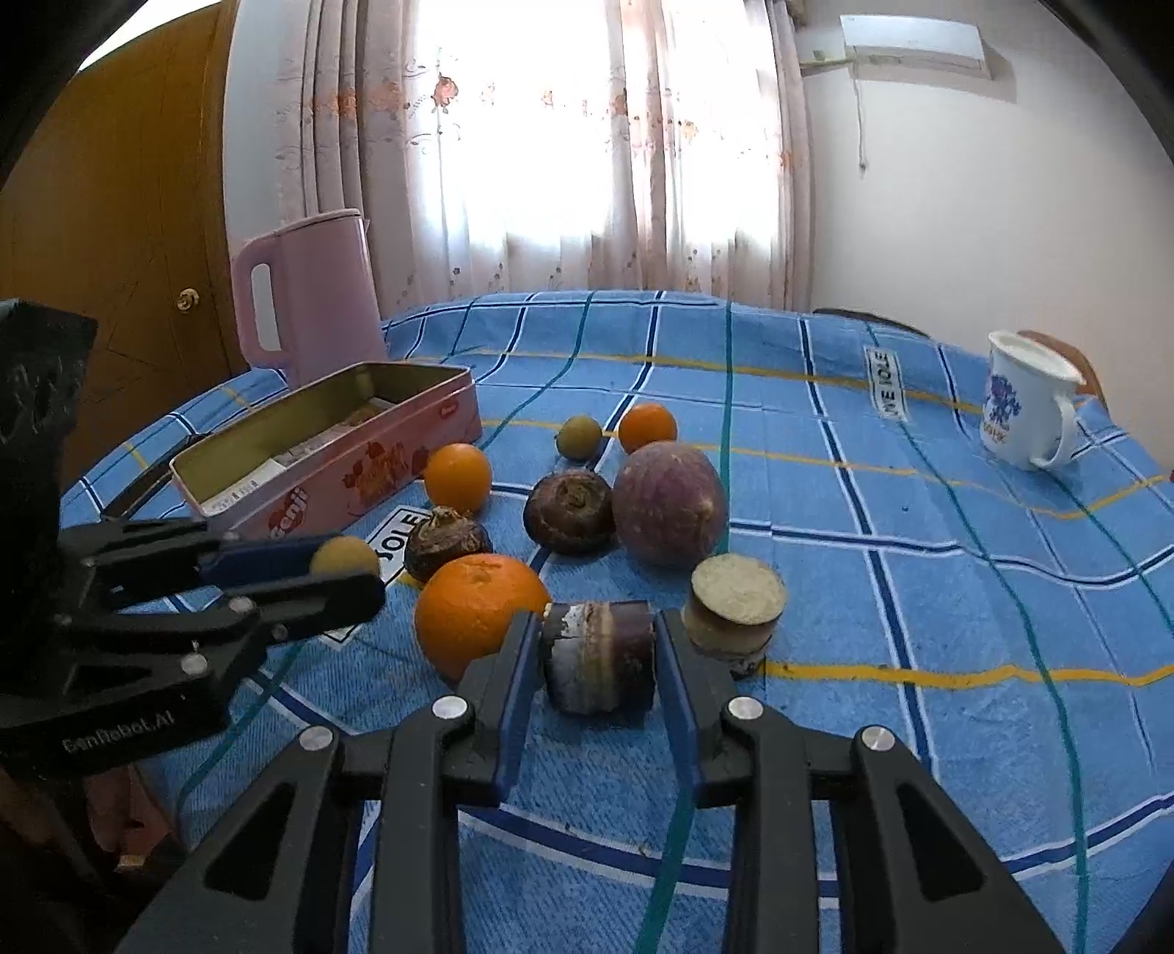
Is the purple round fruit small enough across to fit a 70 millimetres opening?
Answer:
Yes
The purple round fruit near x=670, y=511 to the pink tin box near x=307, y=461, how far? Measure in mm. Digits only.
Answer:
177
